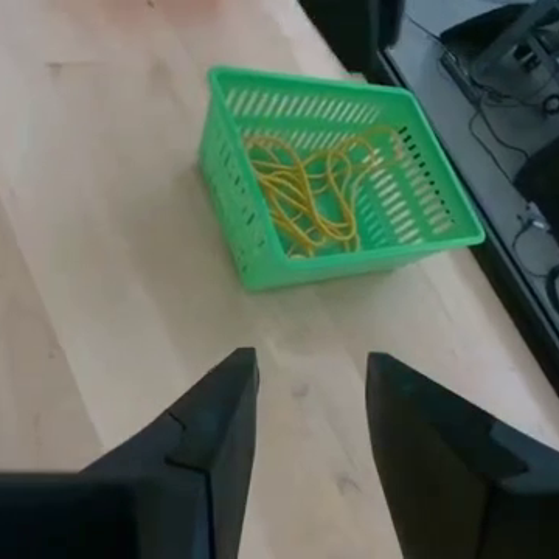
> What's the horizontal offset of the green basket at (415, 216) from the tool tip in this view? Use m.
right by 0.085
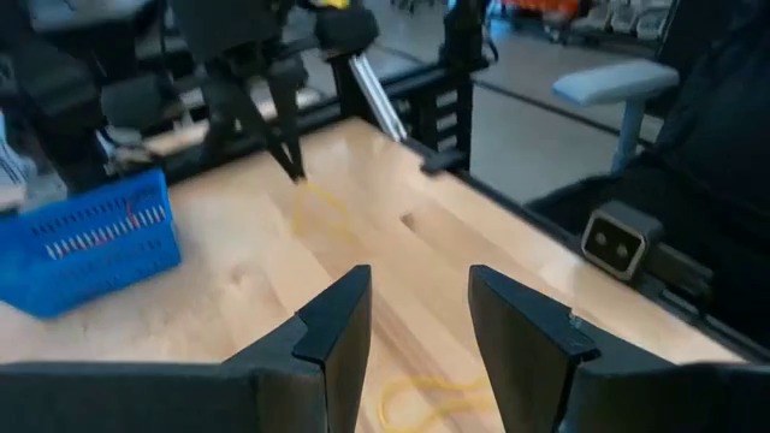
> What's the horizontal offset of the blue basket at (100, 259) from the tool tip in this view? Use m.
left by 0.263
